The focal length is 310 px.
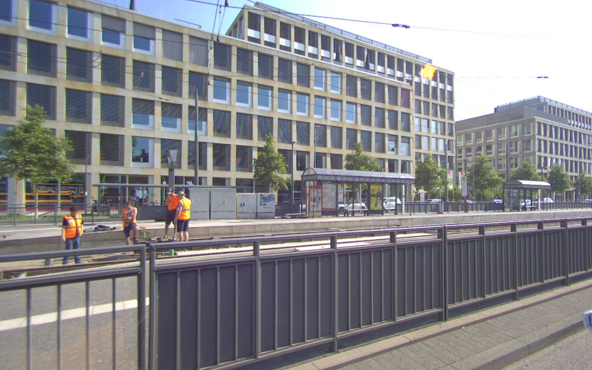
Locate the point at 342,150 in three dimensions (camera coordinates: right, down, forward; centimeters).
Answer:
(649, -462, 4417)

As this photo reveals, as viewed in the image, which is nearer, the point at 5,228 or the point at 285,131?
the point at 5,228

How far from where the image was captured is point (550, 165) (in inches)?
2463

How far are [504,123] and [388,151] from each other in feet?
153

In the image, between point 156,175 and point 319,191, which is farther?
point 156,175

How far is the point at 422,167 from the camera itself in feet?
143

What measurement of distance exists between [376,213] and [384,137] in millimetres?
30097

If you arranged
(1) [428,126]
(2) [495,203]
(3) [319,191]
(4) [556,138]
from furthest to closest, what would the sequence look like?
(4) [556,138]
(1) [428,126]
(2) [495,203]
(3) [319,191]

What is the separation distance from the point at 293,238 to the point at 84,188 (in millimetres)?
26257

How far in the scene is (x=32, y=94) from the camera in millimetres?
27597

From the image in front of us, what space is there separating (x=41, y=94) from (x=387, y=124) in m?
42.8

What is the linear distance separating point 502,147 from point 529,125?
7148 mm

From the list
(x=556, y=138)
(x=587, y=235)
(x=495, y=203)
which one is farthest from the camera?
(x=556, y=138)

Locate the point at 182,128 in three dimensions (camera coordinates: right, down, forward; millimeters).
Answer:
(-12210, -5840, 33666)

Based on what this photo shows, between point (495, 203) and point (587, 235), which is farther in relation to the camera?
point (495, 203)

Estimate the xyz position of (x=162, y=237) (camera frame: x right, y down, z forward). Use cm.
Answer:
(-467, 174, 1088)

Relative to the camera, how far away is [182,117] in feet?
111

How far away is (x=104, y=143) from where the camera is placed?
30.3 metres

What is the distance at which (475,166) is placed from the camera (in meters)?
49.6

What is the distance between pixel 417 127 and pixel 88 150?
2425 inches

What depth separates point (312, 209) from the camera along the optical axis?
19.7 meters

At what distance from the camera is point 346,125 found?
148ft

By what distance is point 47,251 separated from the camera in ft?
33.5
